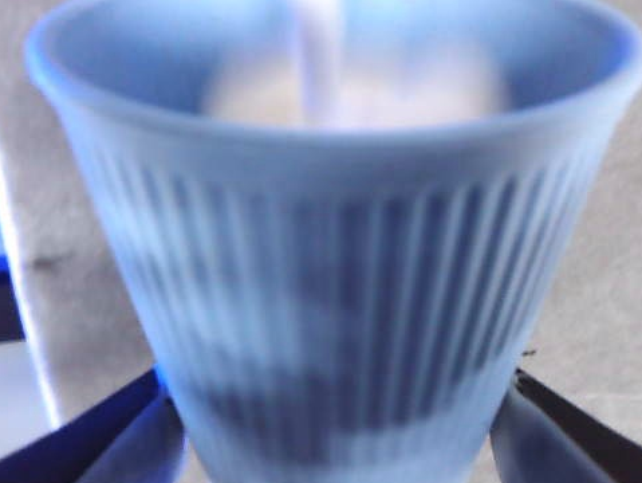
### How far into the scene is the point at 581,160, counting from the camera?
6.4 cm

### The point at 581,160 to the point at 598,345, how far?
26.7 cm

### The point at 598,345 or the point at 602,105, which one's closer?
the point at 602,105

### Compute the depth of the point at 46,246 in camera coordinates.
16.4 cm

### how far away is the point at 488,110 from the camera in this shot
10.5 cm

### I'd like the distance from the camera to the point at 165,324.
7.9 cm

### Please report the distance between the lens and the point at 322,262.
6.2 cm

